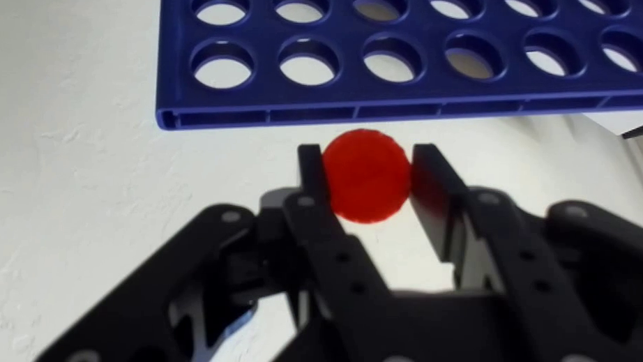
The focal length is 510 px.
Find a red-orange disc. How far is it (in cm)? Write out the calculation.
Pixel: (366, 180)
Edge pixels: (360, 129), (377, 222)
Size in pixels = sqrt((377 - 360)^2 + (222 - 129)^2) = 95 px
Real size ≈ 3.0 cm
Depth = focal length * real size / size in pixels = 510 * 3.0 / 95 = 16.1 cm
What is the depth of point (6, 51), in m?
0.28
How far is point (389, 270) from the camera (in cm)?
40.9
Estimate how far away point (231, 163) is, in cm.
34.6
